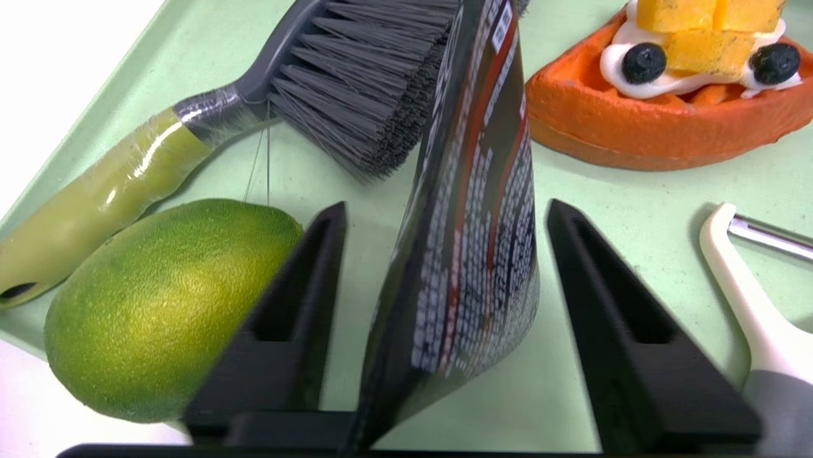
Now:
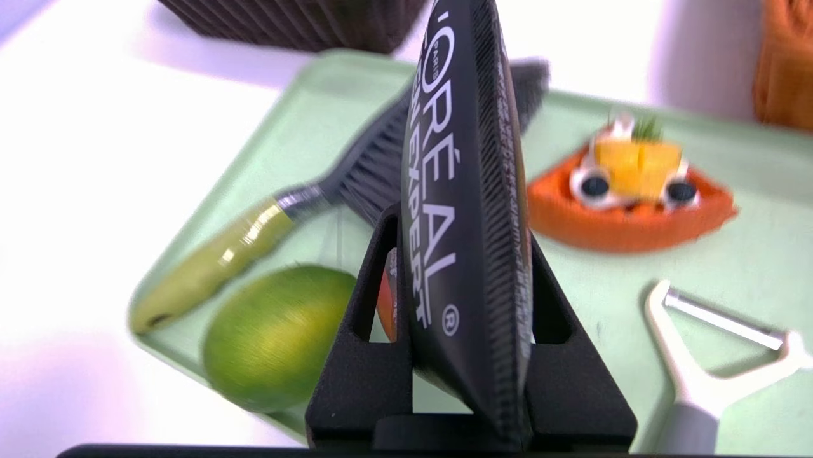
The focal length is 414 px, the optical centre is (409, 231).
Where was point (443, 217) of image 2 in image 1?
moved
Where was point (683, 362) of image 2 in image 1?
[765, 313]
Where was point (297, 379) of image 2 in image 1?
[200, 376]
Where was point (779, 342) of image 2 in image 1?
out of view
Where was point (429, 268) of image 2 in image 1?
moved
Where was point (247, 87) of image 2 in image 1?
out of view
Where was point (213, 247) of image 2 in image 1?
[86, 186]
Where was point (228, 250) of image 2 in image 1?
[109, 188]
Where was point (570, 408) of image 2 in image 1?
on the gripper
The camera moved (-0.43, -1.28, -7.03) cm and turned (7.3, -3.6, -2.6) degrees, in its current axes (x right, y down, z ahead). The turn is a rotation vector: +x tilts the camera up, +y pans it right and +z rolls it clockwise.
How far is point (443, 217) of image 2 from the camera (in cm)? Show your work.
Same point in image 1: it moved, so can't triangulate
Depth by eye: about 7.6 cm
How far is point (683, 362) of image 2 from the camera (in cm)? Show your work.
Same point in image 1: (765, 313)
Lens distortion: small
Without the rotation = (765, 313) rotated by (-7.3, 3.6, 2.6) degrees = (822, 395)
Parallax in x = 822 - 683 = 139 px
Pixels from centre = 822 - 409 = 413 px
Depth = (focal length * move right - pixels from centre * move ahead) / parallax = (414 * (-0.43) - 413 * (-7.03)) / 139 = (-178.02 - (-2903.39)) / 139 = 2725.37 / 139 = 19.6 cm
